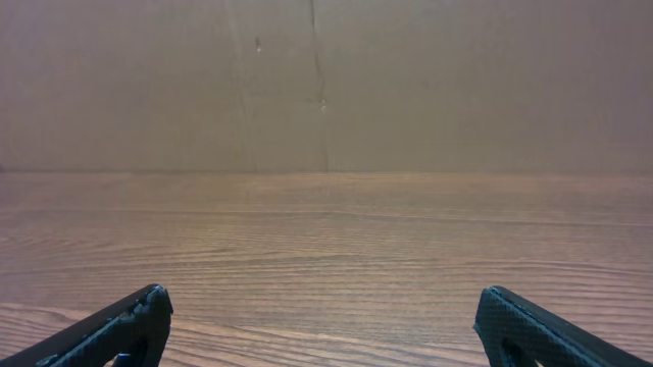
(1) Is the spot at pixel <539, 252> in front of the spot at pixel <69, 91>, as seen from the camera?
Solution: Yes
(2) Which one is closer to the lens, the spot at pixel <553, 69> or the spot at pixel <197, 255>, in this image?
Solution: The spot at pixel <197, 255>
(3) Give me the depth of the spot at pixel <152, 200>.
Solution: Approximately 59.6 cm
(4) For this image, determine the depth of the spot at pixel <119, 187>.
Solution: Approximately 66.2 cm
(5) If you measured straight from the spot at pixel <414, 217> to the spot at pixel <119, 187> with a ruler, what would you get?
Solution: Approximately 57.3 cm
